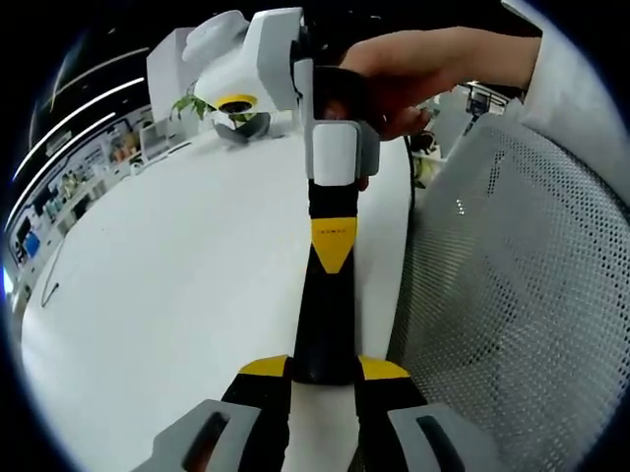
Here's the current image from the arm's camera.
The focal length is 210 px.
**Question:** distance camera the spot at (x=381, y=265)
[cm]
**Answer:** Around 18.4 centimeters.

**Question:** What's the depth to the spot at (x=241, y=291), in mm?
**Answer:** Estimated at 166 millimeters.

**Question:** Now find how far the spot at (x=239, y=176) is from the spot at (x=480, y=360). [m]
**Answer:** Best guess: 0.409 meters.

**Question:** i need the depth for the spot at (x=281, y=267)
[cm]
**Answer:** 18.4 centimeters or so.

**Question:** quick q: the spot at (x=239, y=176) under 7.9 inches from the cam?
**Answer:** nope

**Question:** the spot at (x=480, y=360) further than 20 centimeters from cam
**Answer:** nope

